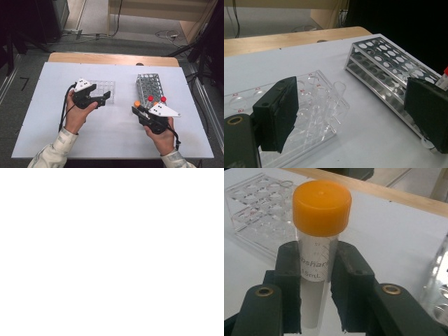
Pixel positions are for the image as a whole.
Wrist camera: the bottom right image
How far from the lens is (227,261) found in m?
0.276

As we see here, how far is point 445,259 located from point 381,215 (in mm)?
207

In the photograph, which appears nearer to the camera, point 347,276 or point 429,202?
point 347,276

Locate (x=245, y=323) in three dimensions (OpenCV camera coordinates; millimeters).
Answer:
(-24, 19, 53)

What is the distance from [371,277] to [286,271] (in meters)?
0.031

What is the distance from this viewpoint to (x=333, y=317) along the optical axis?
0.750 ft

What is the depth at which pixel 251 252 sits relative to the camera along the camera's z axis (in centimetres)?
29.6

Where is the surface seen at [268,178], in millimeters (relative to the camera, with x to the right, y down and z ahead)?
(-106, -115, 321)

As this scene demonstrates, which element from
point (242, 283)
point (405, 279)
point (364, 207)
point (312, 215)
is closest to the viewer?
point (312, 215)

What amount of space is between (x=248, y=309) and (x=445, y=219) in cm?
40.6

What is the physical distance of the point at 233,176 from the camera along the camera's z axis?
1.617ft

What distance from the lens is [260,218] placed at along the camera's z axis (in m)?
0.269

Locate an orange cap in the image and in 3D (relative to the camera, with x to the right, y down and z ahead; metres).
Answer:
[322,212], at (-0.004, -0.012, 0.065)

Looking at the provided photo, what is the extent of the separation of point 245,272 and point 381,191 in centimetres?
37.2

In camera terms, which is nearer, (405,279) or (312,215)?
(312,215)

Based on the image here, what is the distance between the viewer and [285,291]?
74mm

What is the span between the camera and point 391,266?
29.9cm

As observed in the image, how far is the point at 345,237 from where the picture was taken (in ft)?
1.112
